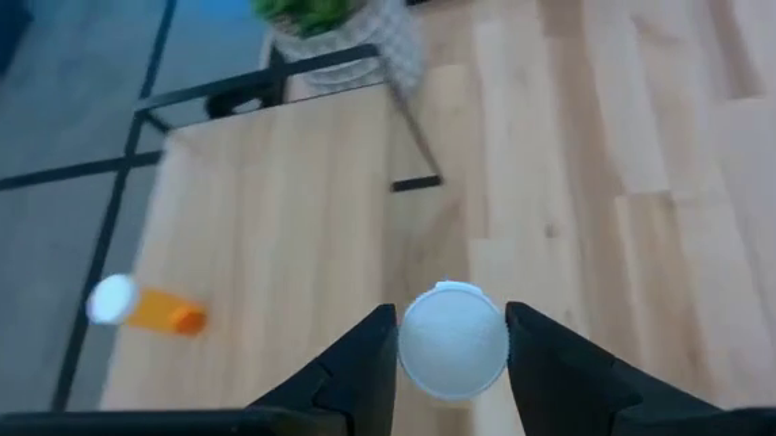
The white cap at <454, 339> width (centimetres)? About 2.5 cm.
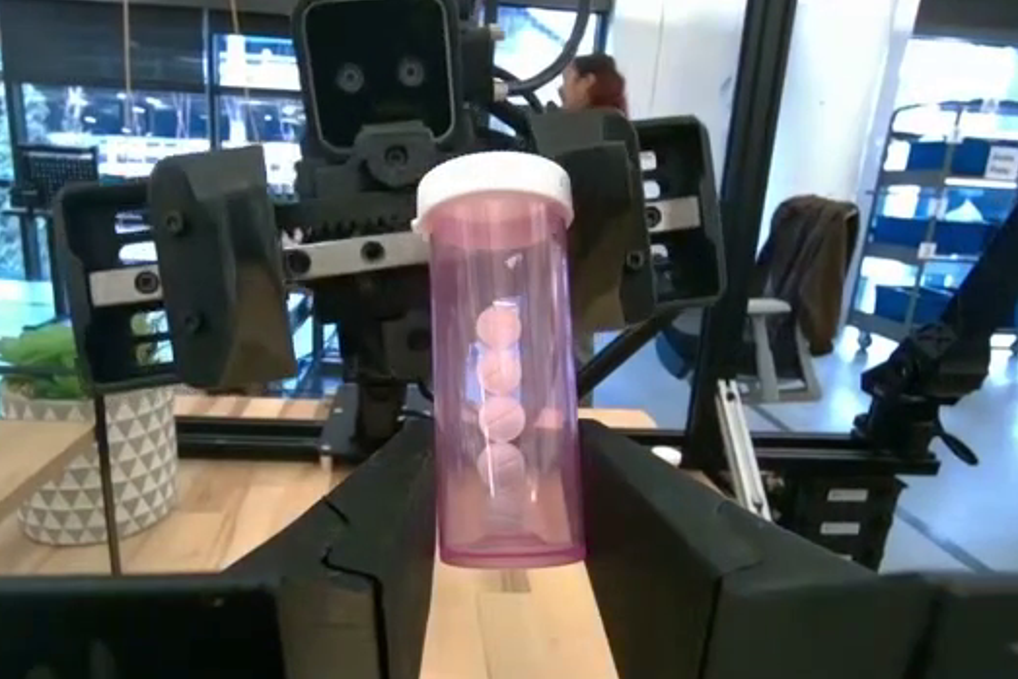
The pink white-capped medicine bottle width (centimetres)? About 2.2 cm.
